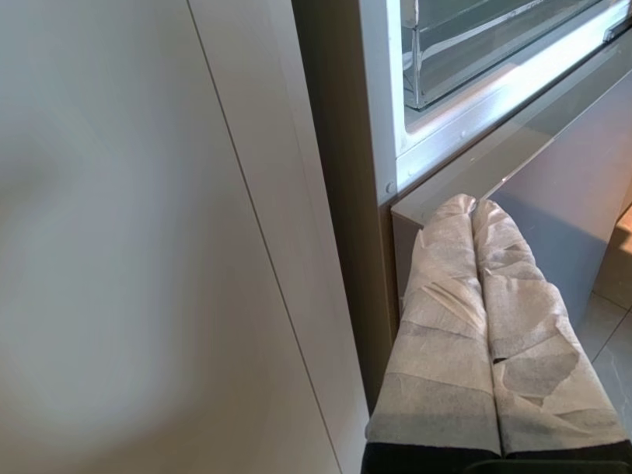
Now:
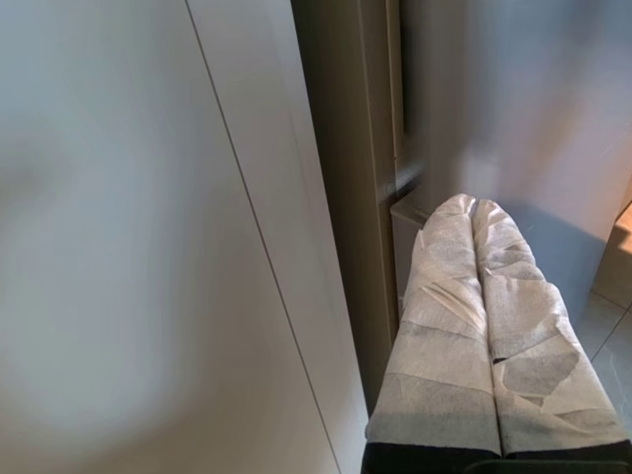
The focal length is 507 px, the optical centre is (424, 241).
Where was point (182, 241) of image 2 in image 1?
[184, 241]
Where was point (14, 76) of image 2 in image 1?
[18, 78]
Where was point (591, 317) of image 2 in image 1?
[592, 317]
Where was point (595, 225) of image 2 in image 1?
[596, 226]
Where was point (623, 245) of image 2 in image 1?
[625, 246]
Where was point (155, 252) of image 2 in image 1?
[157, 253]
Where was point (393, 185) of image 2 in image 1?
[395, 184]
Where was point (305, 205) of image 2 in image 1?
[307, 206]
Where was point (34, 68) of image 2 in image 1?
[38, 70]
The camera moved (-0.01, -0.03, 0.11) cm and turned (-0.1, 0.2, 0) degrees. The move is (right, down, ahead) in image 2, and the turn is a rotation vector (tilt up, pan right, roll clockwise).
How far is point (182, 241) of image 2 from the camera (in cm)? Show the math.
In image 1: (184, 241)
Lens distortion: small
Without the rotation = (184, 241) rotated by (0.1, -0.2, 0) degrees = (182, 240)
Parallax in y = 240 - 241 = -1 px, too small to triangulate
Estimated depth ~ 31.1 cm
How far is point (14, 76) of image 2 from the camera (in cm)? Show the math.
In image 1: (18, 78)
Lens distortion: small
Without the rotation = (18, 78) rotated by (0.1, -0.2, 0) degrees = (15, 77)
Parallax in x = 15 - 14 = 1 px, too small to triangulate
Estimated depth ~ 21.1 cm
